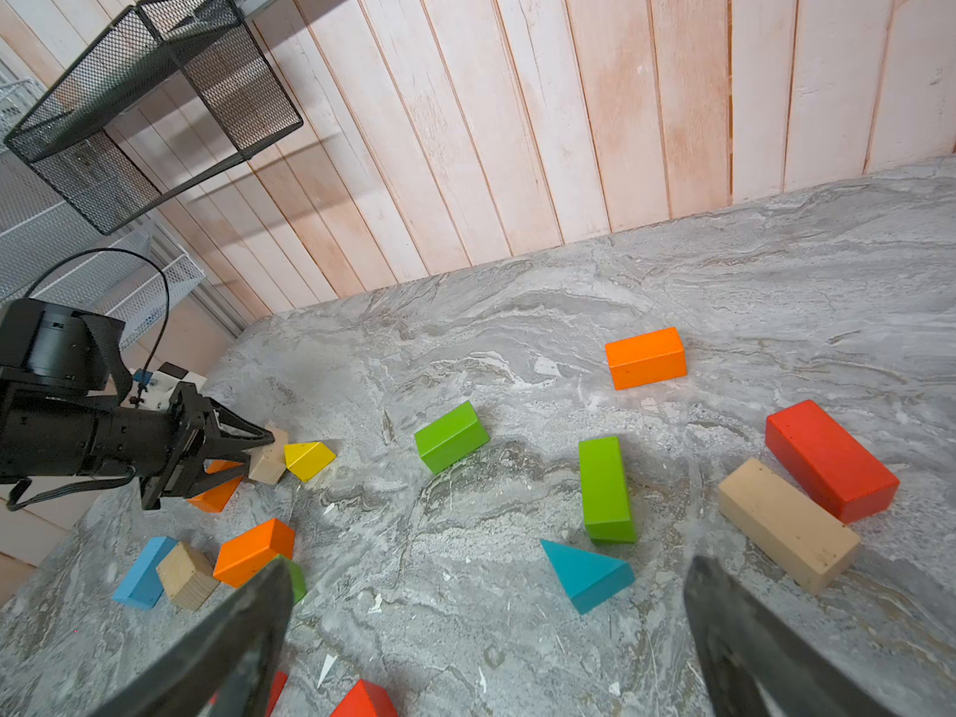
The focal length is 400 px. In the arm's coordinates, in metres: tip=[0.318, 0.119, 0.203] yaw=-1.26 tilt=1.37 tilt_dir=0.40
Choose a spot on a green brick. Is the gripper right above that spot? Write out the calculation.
Green brick: pixel (607, 516)
Where the gripper would land: below the image
Gap right in the image: about 0.012 m
Gap up in the image: about 0.096 m
Image right, in the arm's axes = (cos(yaw), sin(yaw)) = (cos(-1.26), sin(-1.26)) = (0.306, -0.952)
Image up, in the arm's axes = (-sin(yaw), cos(yaw)) = (0.952, 0.306)
Move = gap right * image right + gap up * image up = 0.012 * (0.306, -0.952) + 0.096 * (0.952, 0.306) = (0.095, 0.018) m
Target = tip + move = (0.318, 0.119) + (0.095, 0.018) = (0.413, 0.137) m
Distance to move = sqrt(0.095^2 + 0.018^2) = 0.097 m
Lined up (within 0.02 m)? 0.097 >= 0.02, so no
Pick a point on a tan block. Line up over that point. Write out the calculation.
Tan block: pixel (807, 541)
Where the gripper would land: below the image
Gap right in the image: about 0.108 m
Gap up in the image: about 0.063 m
Image right, in the arm's axes = (cos(yaw), sin(yaw)) = (cos(-1.26), sin(-1.26)) = (0.306, -0.952)
Image up, in the arm's axes = (-sin(yaw), cos(yaw)) = (0.952, 0.306)
Move = gap right * image right + gap up * image up = 0.108 * (0.306, -0.952) + 0.063 * (0.952, 0.306) = (0.093, -0.084) m
Target = tip + move = (0.318, 0.119) + (0.093, -0.084) = (0.411, 0.035) m
Distance to move = sqrt(0.093^2 + (-0.084)^2) = 0.125 m
Lined up already (within 0.02 m)? 0.125 >= 0.02, so no
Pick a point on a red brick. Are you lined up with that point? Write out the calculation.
Red brick: pixel (846, 481)
Where the gripper would land: below the image
Gap right in the image: about 0.140 m
Gap up in the image: about 0.086 m
Image right, in the arm's axes = (cos(yaw), sin(yaw)) = (cos(-1.26), sin(-1.26)) = (0.306, -0.952)
Image up, in the arm's axes = (-sin(yaw), cos(yaw)) = (0.952, 0.306)
Move = gap right * image right + gap up * image up = 0.140 * (0.306, -0.952) + 0.086 * (0.952, 0.306) = (0.125, -0.107) m
Target = tip + move = (0.318, 0.119) + (0.125, -0.107) = (0.443, 0.012) m
Distance to move = sqrt(0.125^2 + (-0.107)^2) = 0.165 m
Lined up (within 0.02 m)? 0.165 >= 0.02, so no
